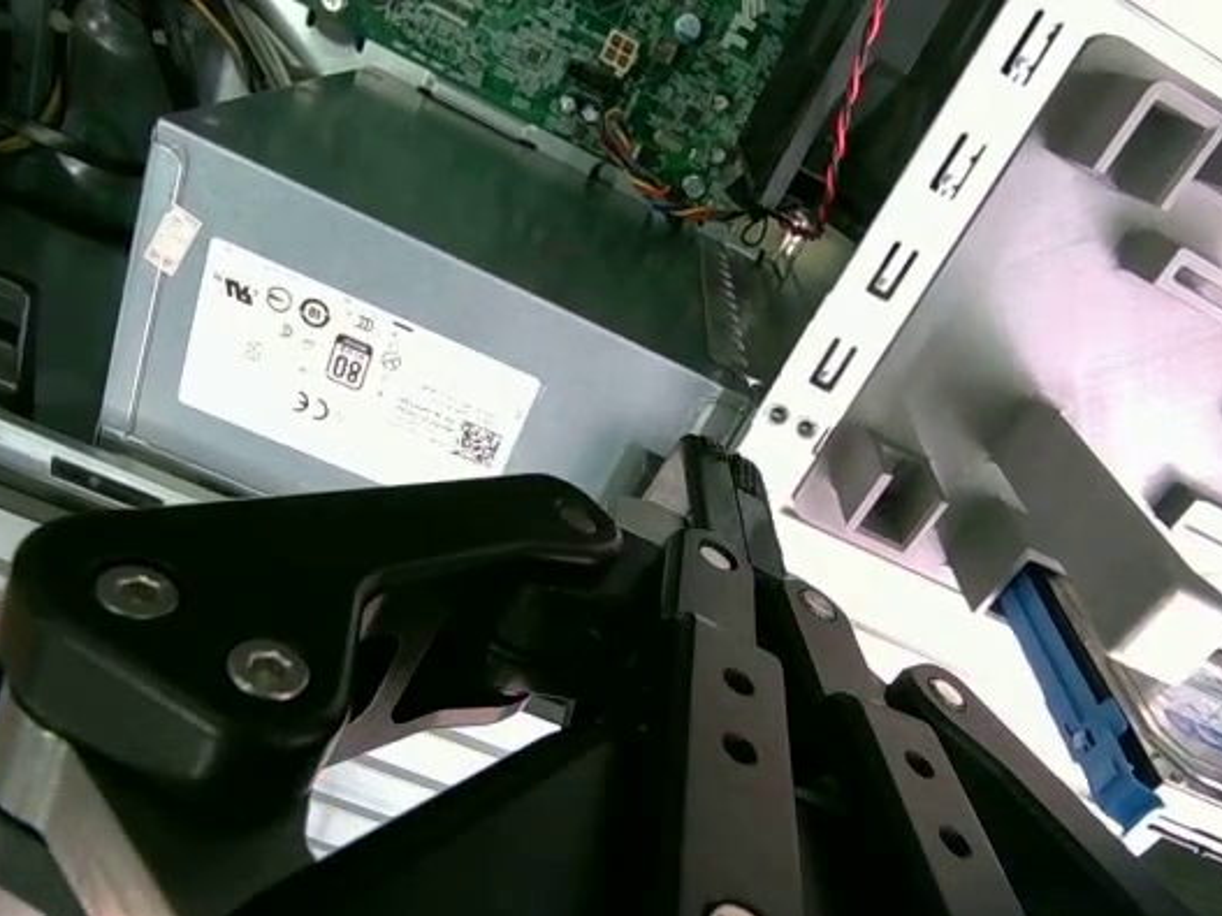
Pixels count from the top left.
In reality, the rectangular socket at (1139, 133) is 51 mm wide.
From one end to the other, the white rectangular sticker at (295, 360) is roughly 77 mm.
